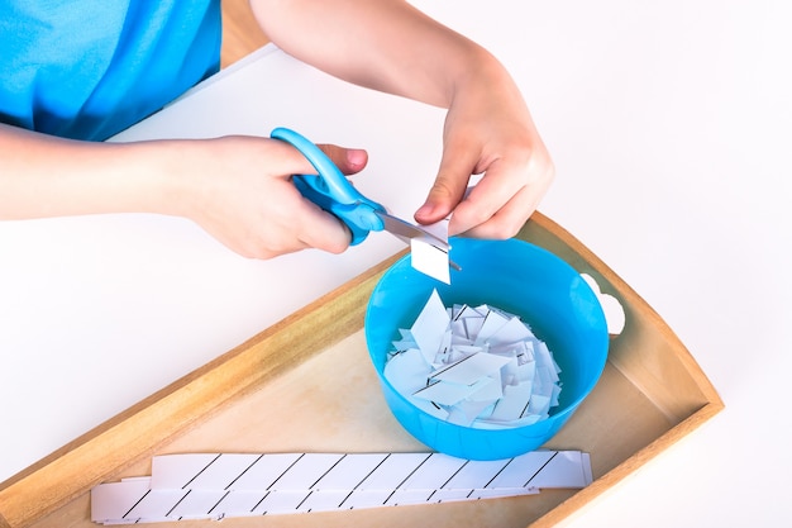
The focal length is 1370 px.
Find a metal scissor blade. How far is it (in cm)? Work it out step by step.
Pixel: (414, 233)
Edges: (375, 212), (461, 269)
Apparent size = sqrt((461 - 375)^2 + (269 - 212)^2) = 103 px
True size: about 5.2 cm
Distance = focal length * true size / apparent size = 1370 * 5.2 / 103 = 69.2 cm
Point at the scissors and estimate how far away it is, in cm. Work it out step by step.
Pixel: (348, 198)
Edges: (270, 134), (457, 269)
Apparent size = sqrt((457 - 270)^2 + (269 - 134)^2) = 231 px
True size: about 11.8 cm
Distance = focal length * true size / apparent size = 1370 * 11.8 / 231 = 70.0 cm
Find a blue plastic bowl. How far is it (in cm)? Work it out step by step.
Pixel: (513, 294)
Edges: (368, 345), (606, 327)
Apparent size = sqrt((606 - 368)^2 + (345 - 327)^2) = 239 px
True size: about 12.9 cm
Distance = focal length * true size / apparent size = 1370 * 12.9 / 239 = 73.9 cm
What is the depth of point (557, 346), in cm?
75.1
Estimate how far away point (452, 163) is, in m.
0.729
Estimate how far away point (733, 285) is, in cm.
78.3
